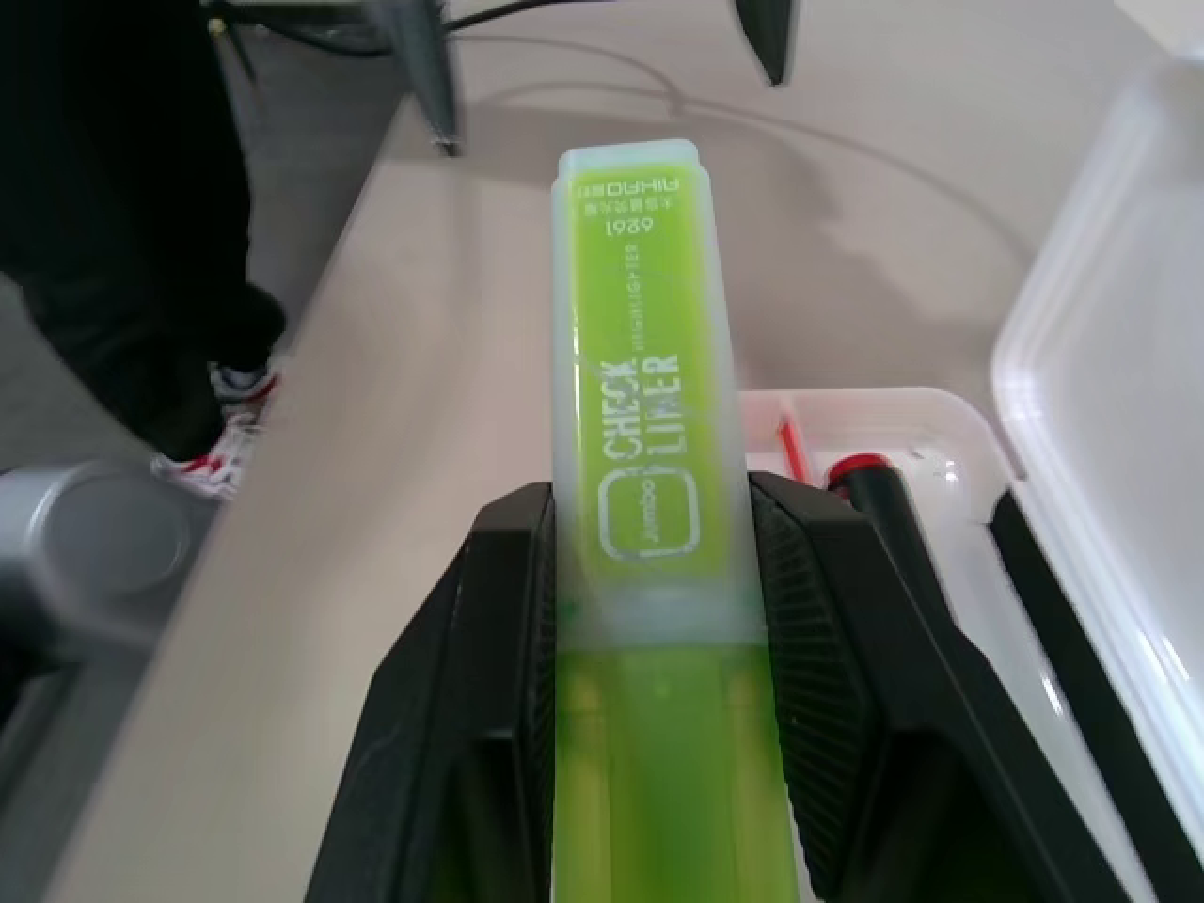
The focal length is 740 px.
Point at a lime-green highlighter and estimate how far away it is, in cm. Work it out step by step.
Location: (640, 565)
Edges: (557, 522), (753, 522)
Span in pixels = 753 − 557 = 196 px
True span ≈ 2.4 cm
Distance = focal length × true span ÷ span in pixels = 740 × 2.4 ÷ 196 = 9.1 cm
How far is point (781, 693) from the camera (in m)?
0.078
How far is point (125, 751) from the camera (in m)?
0.154
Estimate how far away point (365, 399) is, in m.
0.218
